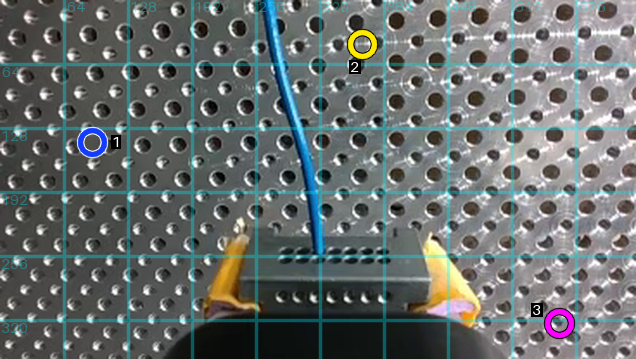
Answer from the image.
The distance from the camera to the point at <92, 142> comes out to 295mm.
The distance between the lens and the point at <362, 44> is 264mm.
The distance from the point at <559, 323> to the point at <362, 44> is 196mm.
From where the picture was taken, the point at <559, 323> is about 301mm away.
